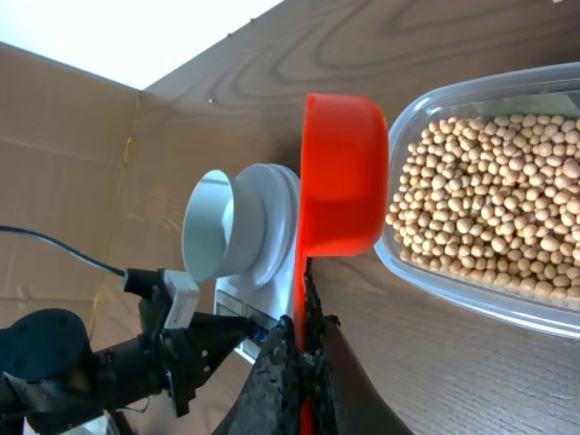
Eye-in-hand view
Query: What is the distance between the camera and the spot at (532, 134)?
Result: 20.7 centimeters
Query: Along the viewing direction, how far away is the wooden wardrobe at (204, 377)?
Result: can't see any wooden wardrobe
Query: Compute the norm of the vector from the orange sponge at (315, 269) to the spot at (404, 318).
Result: not found
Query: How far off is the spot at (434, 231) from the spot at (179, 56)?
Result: 75.0 centimeters
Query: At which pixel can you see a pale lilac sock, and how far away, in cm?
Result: pale lilac sock not found
